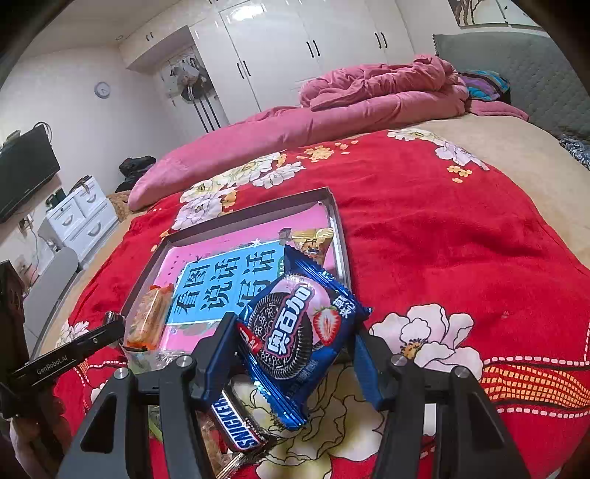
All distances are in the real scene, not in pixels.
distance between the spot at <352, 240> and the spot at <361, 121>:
0.53 meters.
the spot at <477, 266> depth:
0.17 meters.
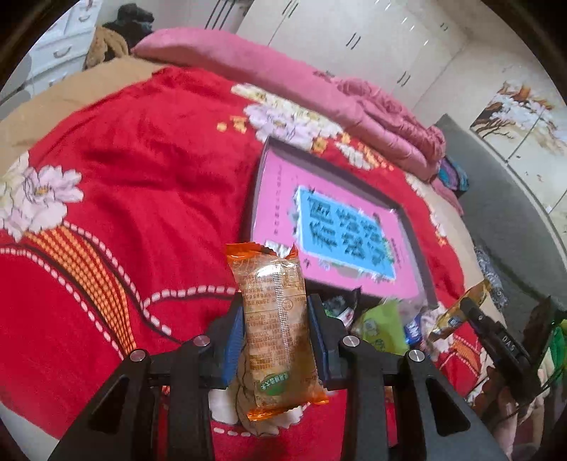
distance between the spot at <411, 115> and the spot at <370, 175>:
0.75 meters.
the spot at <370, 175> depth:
0.44 meters.
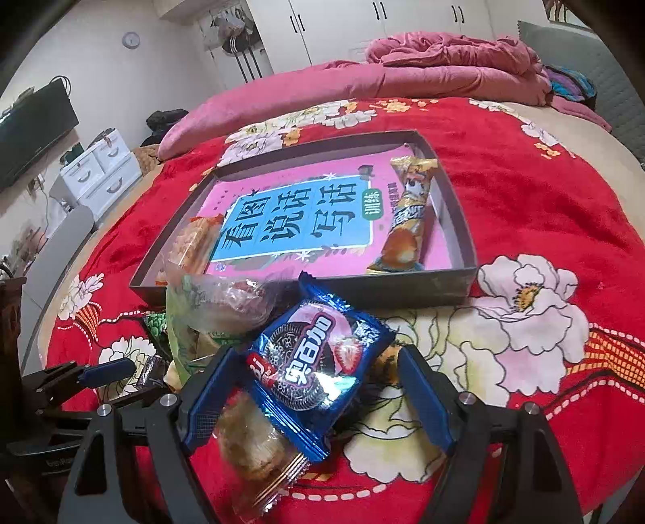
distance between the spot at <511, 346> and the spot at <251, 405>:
0.14 meters.
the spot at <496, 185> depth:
0.19 meters.
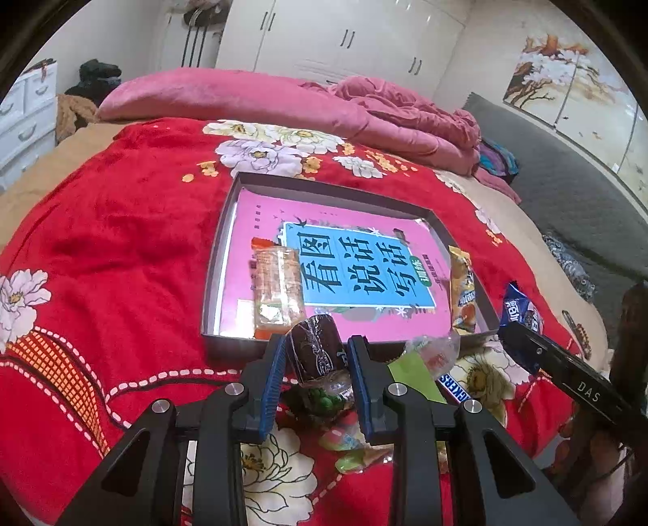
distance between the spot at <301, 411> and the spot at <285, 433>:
0.02 meters.
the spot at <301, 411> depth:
0.14 meters.
